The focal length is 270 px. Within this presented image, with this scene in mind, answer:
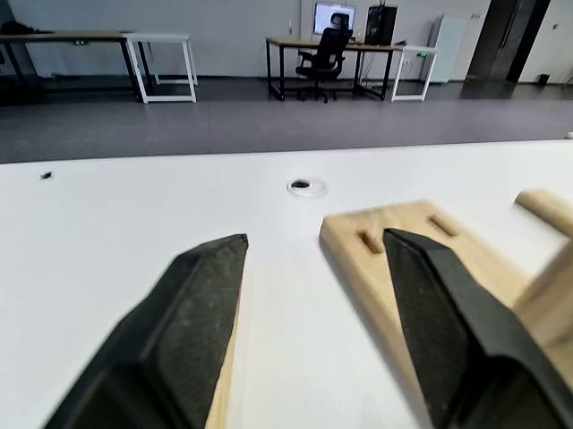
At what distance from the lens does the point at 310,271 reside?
0.867 feet

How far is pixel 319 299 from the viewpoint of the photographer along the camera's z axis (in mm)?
237

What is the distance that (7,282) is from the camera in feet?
0.77

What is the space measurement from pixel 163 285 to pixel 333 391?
160 mm

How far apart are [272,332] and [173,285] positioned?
0.532 ft

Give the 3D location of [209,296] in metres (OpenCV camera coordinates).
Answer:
(-0.023, 0.018, 0.071)

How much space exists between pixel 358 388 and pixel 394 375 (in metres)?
0.03

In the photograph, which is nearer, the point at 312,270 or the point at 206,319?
the point at 206,319

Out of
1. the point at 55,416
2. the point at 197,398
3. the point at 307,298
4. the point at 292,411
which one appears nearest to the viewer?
the point at 55,416

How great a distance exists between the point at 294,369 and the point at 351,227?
14.8 centimetres

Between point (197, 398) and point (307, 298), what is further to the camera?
point (307, 298)

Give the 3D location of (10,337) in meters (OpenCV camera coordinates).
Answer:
(-0.211, 0.080, 0.195)

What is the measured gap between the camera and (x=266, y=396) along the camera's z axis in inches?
6.87

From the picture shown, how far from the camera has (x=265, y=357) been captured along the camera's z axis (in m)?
0.19

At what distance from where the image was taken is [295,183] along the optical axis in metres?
0.42

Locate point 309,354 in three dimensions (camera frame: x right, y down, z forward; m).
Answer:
(0.009, 0.092, 0.198)

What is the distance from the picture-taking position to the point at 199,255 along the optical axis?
7.1cm

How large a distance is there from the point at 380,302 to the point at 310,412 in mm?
91

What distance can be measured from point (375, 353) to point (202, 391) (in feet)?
0.55

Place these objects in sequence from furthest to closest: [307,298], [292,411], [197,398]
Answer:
[307,298] > [292,411] > [197,398]

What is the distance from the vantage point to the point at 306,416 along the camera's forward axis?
16.7 cm

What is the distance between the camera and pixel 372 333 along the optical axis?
8.40 inches

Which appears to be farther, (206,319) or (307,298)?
(307,298)
